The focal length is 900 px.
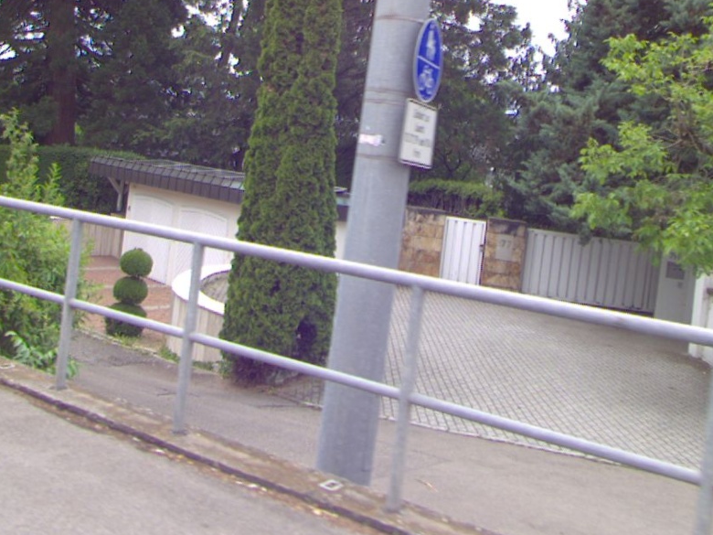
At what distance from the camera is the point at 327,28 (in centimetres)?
1122

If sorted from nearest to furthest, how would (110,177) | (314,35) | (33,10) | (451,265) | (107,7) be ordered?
(314,35), (451,265), (110,177), (107,7), (33,10)

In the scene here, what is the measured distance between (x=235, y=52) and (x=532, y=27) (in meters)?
10.1

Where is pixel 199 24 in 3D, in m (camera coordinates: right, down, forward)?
(-6.12, -9.11, 34.29)

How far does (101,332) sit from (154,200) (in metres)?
8.50

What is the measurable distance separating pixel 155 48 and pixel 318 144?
65.5ft

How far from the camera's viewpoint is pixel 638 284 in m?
20.5

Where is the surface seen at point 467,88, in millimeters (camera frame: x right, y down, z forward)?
(3227, -5037, 26097)

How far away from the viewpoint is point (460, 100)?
28.0m

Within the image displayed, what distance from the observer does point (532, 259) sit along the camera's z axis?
2054 cm

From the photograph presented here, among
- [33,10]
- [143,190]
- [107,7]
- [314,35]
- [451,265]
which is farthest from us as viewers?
[33,10]

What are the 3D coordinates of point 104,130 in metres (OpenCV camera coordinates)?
(-8.44, -4.42, 29.64)

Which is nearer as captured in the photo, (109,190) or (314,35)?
(314,35)

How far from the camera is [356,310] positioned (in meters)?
4.65

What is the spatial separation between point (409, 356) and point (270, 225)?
10.9ft

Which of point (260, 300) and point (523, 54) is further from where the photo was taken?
point (523, 54)

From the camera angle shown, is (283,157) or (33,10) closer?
(283,157)

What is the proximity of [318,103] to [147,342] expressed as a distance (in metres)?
6.44

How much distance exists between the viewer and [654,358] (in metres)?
15.5

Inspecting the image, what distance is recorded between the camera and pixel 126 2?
31689 mm

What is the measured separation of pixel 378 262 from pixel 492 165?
2375cm

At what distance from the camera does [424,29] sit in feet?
14.9

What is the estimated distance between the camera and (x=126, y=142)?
29.3 metres
